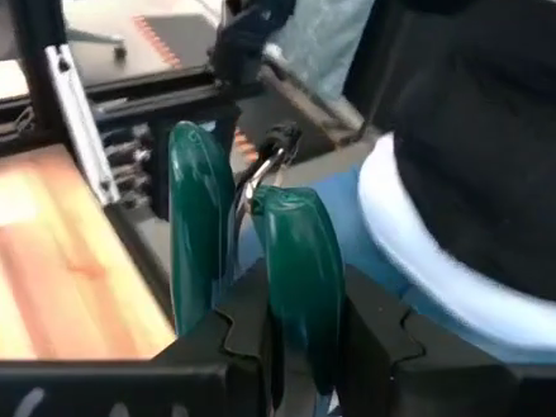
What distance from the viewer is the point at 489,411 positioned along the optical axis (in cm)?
3.9

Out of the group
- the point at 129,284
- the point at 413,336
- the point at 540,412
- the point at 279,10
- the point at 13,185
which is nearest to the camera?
the point at 540,412

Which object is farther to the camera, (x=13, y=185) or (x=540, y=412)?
(x=13, y=185)

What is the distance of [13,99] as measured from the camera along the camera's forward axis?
1.436 feet

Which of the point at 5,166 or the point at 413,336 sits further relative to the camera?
the point at 5,166

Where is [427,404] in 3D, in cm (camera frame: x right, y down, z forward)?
(1.8, 2.4, 5.1)

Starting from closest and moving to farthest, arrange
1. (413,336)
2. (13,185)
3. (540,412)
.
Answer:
1. (540,412)
2. (413,336)
3. (13,185)

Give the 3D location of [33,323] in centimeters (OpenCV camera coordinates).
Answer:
(-18.9, 8.9, 30.5)

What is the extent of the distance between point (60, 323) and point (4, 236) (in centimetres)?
10.6

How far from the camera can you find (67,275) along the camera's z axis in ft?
1.115

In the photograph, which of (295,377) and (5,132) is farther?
(5,132)

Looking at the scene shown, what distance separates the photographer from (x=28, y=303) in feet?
1.034

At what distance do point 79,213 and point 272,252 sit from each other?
36.5cm

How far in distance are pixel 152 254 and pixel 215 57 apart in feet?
0.974

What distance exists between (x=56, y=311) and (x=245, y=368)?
32.0 cm

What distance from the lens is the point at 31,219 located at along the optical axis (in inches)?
14.53

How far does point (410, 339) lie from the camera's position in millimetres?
65

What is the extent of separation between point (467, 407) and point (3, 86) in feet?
1.870

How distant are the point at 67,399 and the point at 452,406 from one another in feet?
0.128

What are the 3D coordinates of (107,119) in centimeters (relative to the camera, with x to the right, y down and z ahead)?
(-18.6, -9.6, 43.7)

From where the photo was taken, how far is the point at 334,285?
0.078 metres

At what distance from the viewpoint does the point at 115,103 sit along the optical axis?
19.39 inches

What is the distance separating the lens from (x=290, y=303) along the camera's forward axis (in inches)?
3.02
